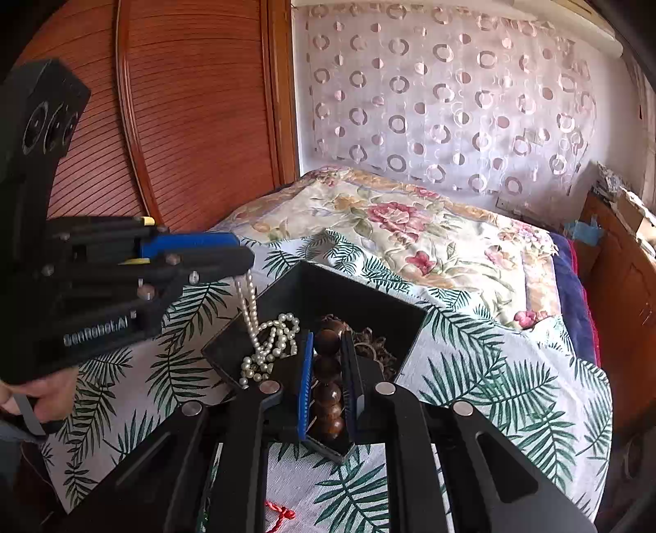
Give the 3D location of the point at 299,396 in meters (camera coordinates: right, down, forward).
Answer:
(-0.009, 0.040, 0.077)

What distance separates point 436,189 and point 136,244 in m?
2.02

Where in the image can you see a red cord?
(281, 513)

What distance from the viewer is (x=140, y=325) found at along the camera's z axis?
0.219 ft

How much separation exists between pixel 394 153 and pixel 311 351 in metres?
2.00

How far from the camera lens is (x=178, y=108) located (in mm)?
634

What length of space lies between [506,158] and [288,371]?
1.98m

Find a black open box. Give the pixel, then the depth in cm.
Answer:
(361, 295), 21.3 cm

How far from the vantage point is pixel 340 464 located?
0.470ft

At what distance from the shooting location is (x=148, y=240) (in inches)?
4.32

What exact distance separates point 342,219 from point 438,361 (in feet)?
2.67

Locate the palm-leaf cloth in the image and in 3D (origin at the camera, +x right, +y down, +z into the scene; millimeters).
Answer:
[492,369], at (161, 90, 195)

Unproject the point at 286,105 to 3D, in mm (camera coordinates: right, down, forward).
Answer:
(-336, -1425, 1729)

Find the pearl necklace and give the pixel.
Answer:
(267, 340)

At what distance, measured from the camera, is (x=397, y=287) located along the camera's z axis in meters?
0.61

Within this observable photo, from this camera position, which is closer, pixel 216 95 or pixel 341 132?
pixel 216 95

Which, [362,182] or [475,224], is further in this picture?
[362,182]

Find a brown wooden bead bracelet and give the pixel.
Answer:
[328,390]

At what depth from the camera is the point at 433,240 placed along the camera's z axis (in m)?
0.86

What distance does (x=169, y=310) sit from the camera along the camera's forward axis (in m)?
0.27

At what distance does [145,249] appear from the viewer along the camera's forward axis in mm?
108

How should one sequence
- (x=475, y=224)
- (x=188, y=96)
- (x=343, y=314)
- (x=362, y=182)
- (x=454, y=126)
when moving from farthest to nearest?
(x=454, y=126) → (x=362, y=182) → (x=475, y=224) → (x=188, y=96) → (x=343, y=314)
